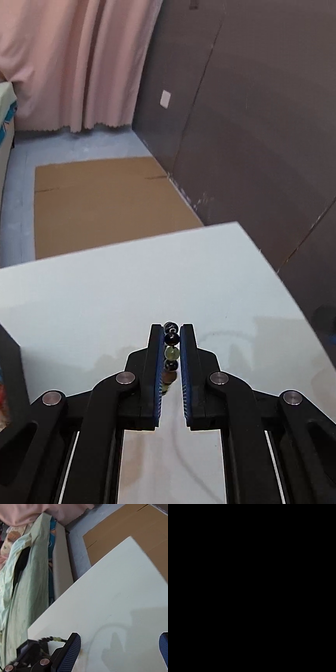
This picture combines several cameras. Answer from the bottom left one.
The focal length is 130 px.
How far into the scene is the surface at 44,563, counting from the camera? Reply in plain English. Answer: The surface at 44,563 appears at a camera distance of 79.4 cm.
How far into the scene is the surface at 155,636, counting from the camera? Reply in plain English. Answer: The surface at 155,636 appears at a camera distance of 14.9 cm.
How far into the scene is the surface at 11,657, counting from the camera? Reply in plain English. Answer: The surface at 11,657 appears at a camera distance of 54.0 cm.
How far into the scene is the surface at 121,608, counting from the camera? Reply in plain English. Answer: The surface at 121,608 appears at a camera distance of 20.5 cm.
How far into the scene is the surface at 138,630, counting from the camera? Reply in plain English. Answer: The surface at 138,630 appears at a camera distance of 17.2 cm.
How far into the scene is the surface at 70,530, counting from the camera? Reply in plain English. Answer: The surface at 70,530 appears at a camera distance of 161.6 cm.
